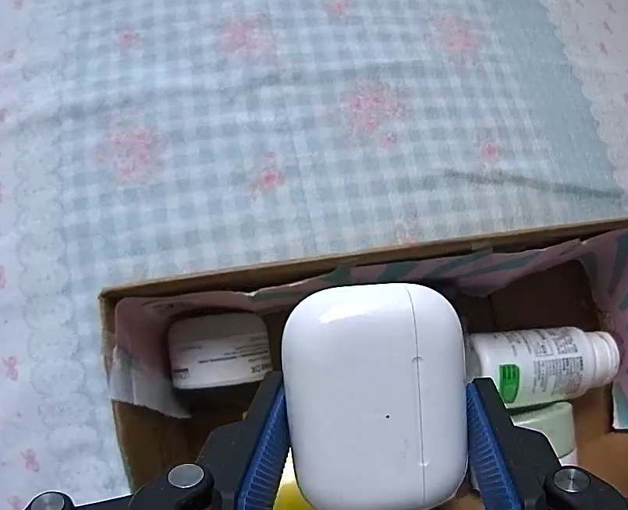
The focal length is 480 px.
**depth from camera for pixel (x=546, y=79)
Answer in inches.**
14 inches

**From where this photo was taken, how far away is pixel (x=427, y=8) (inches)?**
14 inches

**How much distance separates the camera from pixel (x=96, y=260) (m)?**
0.29 metres

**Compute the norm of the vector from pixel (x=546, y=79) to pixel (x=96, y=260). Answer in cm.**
37 centimetres

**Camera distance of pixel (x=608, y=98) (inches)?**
14 inches

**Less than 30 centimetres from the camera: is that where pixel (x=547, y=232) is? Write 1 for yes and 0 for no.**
1

